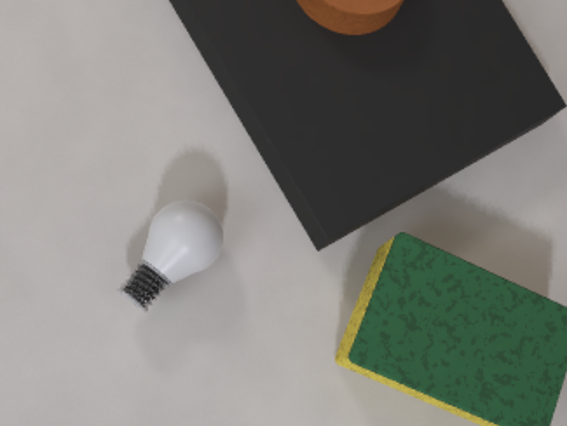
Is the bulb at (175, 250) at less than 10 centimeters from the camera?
no
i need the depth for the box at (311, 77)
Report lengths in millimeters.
Around 317 millimeters.
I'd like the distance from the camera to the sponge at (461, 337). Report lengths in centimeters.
It's about 28.7 centimeters away.
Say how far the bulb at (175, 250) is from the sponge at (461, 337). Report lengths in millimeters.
That's roughly 131 millimeters.
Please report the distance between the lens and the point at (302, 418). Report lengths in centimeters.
30.4 centimeters.
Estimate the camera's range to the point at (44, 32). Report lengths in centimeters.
33.4 centimeters, roughly.
